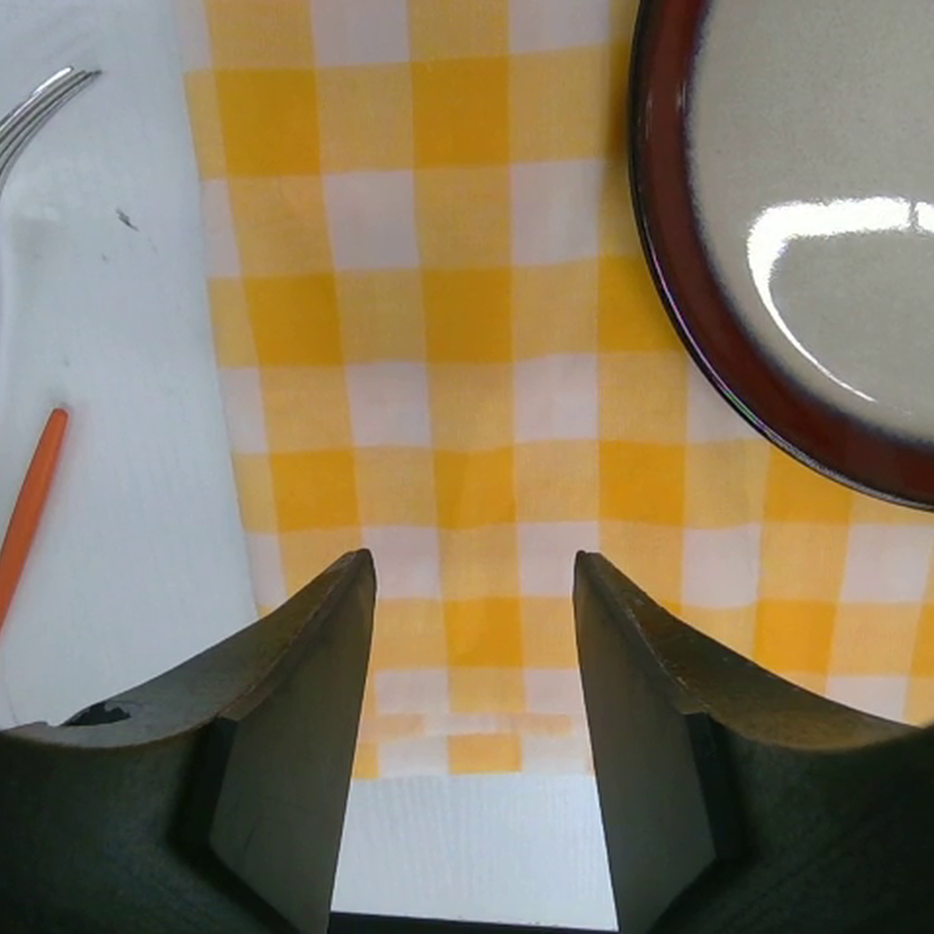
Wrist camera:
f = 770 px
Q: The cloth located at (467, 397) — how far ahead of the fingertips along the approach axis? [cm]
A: 7.2 cm.
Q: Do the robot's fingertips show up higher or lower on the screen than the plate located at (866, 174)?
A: Lower.
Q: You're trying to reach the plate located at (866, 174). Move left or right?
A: Right.
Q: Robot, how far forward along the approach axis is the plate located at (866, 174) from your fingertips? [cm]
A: 9.0 cm.
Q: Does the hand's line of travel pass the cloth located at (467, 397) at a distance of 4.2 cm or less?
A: Yes.
